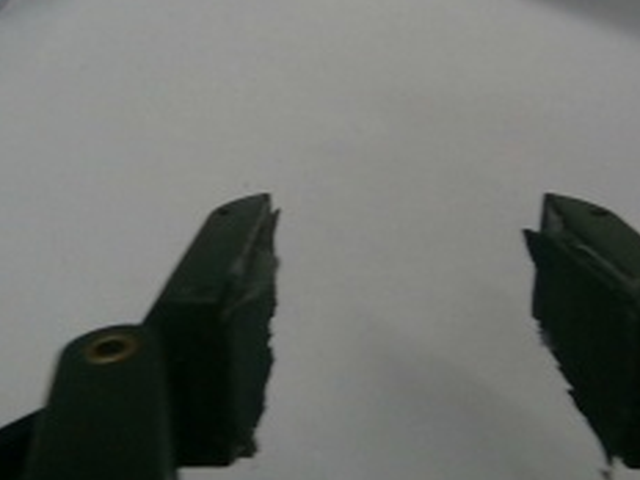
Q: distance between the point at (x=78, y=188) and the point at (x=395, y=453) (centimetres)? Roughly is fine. 13 centimetres
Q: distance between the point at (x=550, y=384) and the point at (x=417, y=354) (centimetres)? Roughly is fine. 3 centimetres
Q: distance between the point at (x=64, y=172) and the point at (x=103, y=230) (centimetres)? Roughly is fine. 3 centimetres
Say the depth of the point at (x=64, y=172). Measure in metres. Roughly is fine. 0.20 metres
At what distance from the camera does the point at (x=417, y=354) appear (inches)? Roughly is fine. 6 inches
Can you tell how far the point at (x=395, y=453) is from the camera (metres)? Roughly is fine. 0.14 metres
